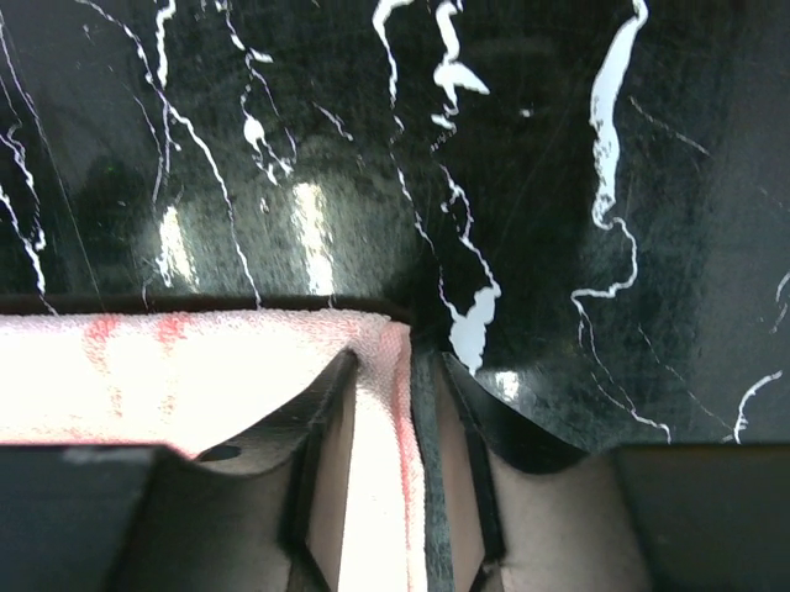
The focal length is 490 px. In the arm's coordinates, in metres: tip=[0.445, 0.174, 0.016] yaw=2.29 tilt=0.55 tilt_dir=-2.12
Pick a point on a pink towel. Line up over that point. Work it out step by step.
Pink towel: at (182, 381)
Going straight down, the gripper lands at: (394, 364)
Error right in the picture ~ -0.070 m
Error up in the picture ~ -0.009 m
Picture right, in the arm's axes = (cos(yaw), sin(yaw)) = (cos(2.29), sin(2.29)) = (-0.659, 0.752)
Picture up, in the arm's axes = (-sin(yaw), cos(yaw)) = (-0.752, -0.659)
Move = error right * picture right + error up * picture up = -0.070 * (-0.659, 0.752) + (-0.009) * (-0.752, -0.659) = (0.053, -0.047) m
New position = tip + move = (0.445, 0.174) + (0.053, -0.047) = (0.498, 0.127) m
Length of the move = sqrt(0.053**2 + (-0.047)**2) = 0.071 m
Lined up before moving (within 0.02 m)? 0.071 >= 0.02, so no
